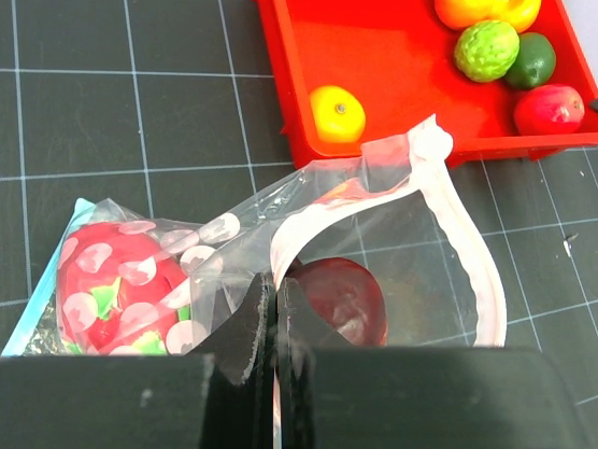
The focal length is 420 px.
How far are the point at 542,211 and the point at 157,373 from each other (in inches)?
25.31

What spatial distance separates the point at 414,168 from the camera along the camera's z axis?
18.8 centimetres

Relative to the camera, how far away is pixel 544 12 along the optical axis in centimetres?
60.2

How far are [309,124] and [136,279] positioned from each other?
0.209 metres

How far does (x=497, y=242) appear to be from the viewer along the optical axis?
1.745ft

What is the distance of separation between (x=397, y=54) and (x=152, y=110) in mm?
327

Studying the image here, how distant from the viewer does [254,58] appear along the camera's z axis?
484 millimetres

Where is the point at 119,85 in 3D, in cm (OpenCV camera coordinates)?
(-17.8, -13.8, 41.6)

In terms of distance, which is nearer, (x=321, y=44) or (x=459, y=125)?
(x=321, y=44)

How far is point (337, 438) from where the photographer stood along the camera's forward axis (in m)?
0.030

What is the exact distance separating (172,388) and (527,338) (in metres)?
0.564

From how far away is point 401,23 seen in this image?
58.0 cm

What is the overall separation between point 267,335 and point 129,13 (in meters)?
0.465

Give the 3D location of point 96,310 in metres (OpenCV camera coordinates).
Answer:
(-0.129, 0.055, 0.262)

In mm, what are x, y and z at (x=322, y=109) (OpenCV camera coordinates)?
(23, -115, 425)

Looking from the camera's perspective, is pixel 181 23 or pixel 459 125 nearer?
pixel 181 23

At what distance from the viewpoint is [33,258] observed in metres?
0.344

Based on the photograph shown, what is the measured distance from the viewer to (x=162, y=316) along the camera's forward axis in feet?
0.897

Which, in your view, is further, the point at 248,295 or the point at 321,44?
the point at 321,44

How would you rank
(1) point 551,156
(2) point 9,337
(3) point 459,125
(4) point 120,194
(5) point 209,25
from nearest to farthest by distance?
(2) point 9,337 < (4) point 120,194 < (5) point 209,25 < (3) point 459,125 < (1) point 551,156

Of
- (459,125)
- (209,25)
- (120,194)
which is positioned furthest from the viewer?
(459,125)

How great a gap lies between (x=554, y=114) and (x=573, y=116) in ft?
0.081

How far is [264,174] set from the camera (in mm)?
444
